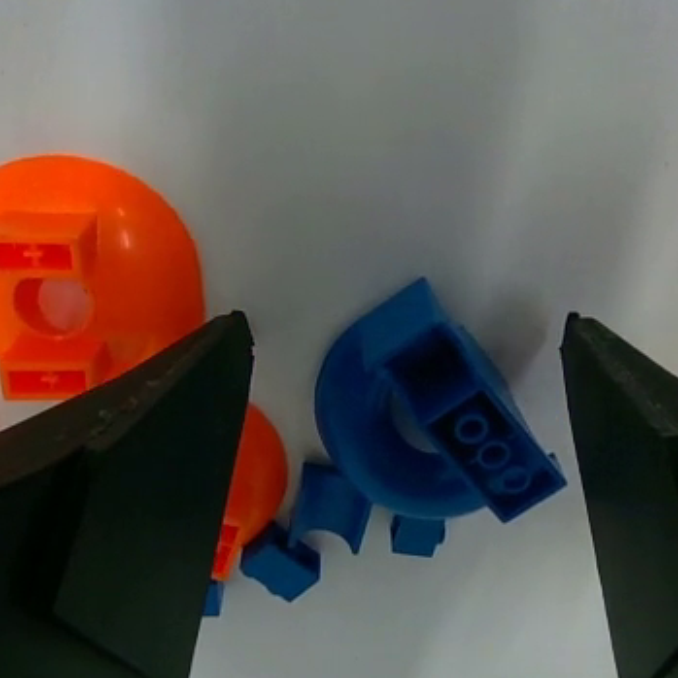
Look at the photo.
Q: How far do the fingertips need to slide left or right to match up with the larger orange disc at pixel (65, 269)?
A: Left: 56 mm.
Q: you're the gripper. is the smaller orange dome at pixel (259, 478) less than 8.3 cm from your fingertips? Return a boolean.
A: True
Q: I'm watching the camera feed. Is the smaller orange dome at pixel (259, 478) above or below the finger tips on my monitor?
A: Below.
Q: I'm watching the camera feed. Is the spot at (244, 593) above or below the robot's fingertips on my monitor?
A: Below.
